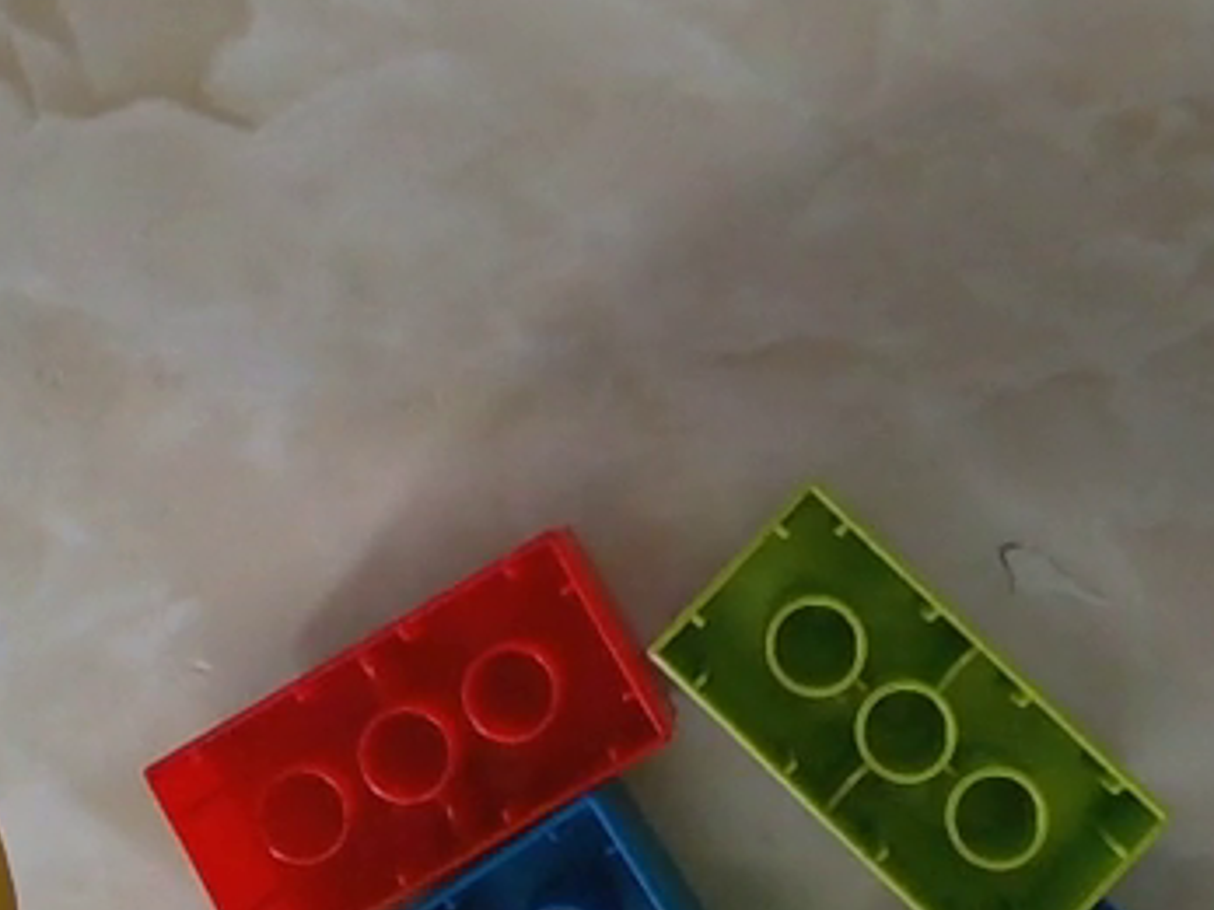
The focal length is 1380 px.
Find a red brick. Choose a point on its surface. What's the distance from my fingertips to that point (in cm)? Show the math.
Where the fingertips would meet: at (688, 864), depth ~ 9.3 cm
Red brick: at (411, 740), depth ~ 18.4 cm
Forward = object depth - fingertip depth = 18.4 - 9.3 = 9.1 cm
Right of the fingertips ~ -3.6 cm
Down from the fingertips ~ 1.8 cm
Distance = sqrt(forward**2 + right**2 + down**2) = sqrt(9.1**2 + (-3.6)**2 + 1.8**2) = 10.0 cm
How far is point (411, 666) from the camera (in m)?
0.185
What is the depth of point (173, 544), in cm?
20.7
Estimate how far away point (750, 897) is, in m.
0.199
